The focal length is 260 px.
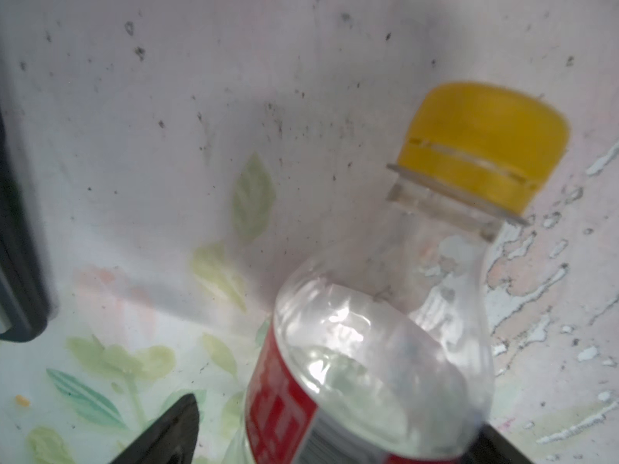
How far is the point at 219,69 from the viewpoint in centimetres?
9.0

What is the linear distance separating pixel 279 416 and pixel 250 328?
2.15 inches

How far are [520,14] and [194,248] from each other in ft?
0.423

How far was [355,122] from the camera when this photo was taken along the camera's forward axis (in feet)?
0.295

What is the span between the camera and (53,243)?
0.373 feet

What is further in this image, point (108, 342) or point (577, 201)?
point (108, 342)

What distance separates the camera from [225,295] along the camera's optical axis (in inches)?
4.44

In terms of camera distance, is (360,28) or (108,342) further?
(108,342)

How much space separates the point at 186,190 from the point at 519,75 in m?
0.117

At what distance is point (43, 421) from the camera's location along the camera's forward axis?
14.8cm

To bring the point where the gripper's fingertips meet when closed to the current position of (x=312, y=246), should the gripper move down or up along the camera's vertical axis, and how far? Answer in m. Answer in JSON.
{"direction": "up", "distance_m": 0.052}

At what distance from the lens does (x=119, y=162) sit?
10.1 cm

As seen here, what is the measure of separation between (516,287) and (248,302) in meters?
0.110

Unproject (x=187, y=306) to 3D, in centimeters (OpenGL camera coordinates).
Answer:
(-5.5, -3.1, -11.6)

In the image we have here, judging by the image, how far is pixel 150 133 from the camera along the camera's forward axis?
0.097 m

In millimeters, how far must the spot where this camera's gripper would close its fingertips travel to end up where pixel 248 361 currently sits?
44

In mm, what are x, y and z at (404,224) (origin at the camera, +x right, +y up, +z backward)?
(36, 2, -97)

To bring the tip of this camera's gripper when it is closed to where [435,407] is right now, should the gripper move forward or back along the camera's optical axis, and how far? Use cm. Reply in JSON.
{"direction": "back", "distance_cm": 1.7}

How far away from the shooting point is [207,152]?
9.7cm

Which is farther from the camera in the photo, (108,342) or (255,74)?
(108,342)

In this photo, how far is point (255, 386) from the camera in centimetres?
7.7

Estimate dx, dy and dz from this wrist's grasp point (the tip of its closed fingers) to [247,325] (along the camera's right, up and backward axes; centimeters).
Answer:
(-3.0, 1.8, -2.6)

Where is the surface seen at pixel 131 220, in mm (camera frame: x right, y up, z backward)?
(-72, 4, -107)

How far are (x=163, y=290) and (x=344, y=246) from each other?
81mm

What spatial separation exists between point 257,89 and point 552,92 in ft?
0.305
